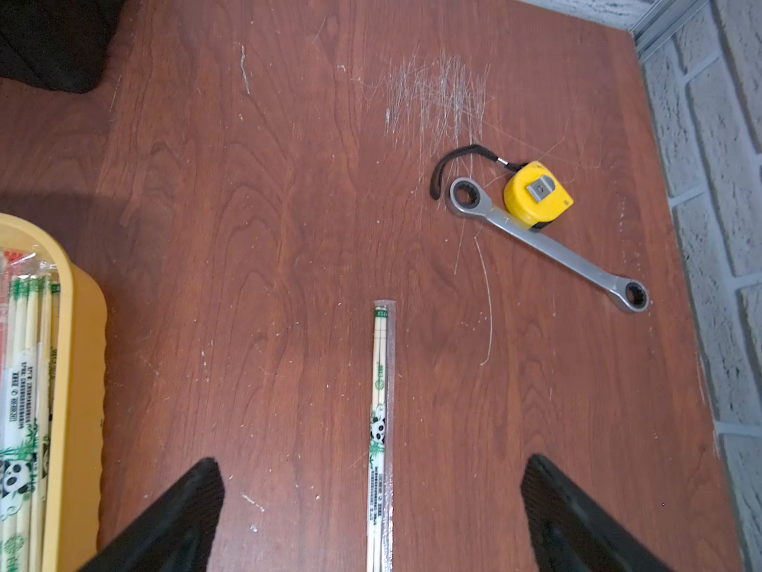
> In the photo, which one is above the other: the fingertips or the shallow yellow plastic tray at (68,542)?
the fingertips
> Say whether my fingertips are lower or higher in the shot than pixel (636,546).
higher
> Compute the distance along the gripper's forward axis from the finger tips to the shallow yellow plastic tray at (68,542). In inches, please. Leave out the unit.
1.4
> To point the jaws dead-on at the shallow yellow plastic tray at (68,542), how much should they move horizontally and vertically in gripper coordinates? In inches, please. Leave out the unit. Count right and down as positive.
(-6.5, 4.0)
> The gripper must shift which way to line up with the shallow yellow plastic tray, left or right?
left
